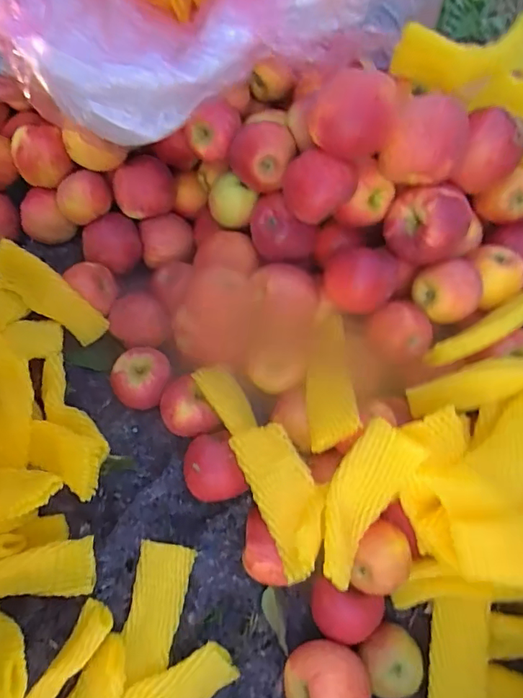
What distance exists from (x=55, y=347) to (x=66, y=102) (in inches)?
10.83

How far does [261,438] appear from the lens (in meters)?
0.513

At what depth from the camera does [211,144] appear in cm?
59.7

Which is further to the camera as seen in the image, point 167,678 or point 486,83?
point 486,83

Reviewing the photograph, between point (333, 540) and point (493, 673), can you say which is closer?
point (333, 540)

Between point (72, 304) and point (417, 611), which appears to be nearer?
point (417, 611)

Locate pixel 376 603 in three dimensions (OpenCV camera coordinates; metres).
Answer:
(0.115, 0.255, 0.488)

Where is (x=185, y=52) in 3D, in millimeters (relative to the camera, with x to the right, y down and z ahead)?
(-84, -329, 540)

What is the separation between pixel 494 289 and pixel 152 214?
0.443 meters

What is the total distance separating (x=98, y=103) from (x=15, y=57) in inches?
3.70

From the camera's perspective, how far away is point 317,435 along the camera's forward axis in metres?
0.509

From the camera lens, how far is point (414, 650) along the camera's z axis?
0.498 meters

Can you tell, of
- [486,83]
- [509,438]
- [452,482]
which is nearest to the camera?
[452,482]

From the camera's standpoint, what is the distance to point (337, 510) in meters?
0.462

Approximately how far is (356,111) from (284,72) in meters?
0.154

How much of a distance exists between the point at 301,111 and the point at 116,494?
19.49 inches

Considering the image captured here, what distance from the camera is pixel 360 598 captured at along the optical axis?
491 mm

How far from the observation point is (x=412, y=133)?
485 mm

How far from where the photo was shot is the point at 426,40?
50.5 centimetres

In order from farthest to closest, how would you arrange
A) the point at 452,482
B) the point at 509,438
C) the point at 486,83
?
the point at 486,83, the point at 509,438, the point at 452,482

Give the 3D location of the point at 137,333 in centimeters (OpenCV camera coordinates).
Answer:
(-16.0, -2.0, 62.5)

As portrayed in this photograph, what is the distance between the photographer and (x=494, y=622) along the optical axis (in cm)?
51.3

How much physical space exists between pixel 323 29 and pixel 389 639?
660 millimetres
